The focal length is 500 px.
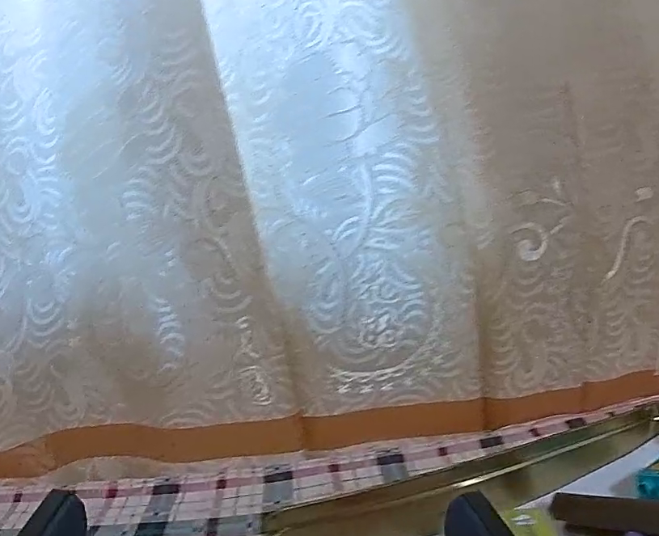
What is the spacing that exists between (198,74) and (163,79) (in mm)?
23

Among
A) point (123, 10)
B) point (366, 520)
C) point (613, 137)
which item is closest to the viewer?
point (366, 520)

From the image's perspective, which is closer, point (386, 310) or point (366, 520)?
point (366, 520)

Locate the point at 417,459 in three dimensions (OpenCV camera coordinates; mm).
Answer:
(69, 141, 350)

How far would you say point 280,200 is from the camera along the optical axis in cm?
34.4

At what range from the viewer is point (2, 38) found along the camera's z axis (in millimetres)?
318

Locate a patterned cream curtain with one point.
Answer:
(177, 166)

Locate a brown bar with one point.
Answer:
[631, 517]

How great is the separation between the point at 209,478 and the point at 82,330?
154 mm

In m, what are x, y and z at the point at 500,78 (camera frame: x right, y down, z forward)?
(0.134, -0.150, 0.351)

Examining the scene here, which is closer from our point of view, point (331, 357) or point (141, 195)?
point (141, 195)

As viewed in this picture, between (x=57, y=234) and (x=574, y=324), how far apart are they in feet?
1.401

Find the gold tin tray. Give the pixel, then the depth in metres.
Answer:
[420,485], 0.238 metres

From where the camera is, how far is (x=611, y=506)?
0.195 meters

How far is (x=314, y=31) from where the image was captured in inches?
12.57

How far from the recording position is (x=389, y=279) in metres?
0.352

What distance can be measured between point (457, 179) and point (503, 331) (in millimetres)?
126

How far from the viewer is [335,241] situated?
347 millimetres

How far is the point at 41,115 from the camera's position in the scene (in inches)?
13.40

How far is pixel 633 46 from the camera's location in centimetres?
34.3
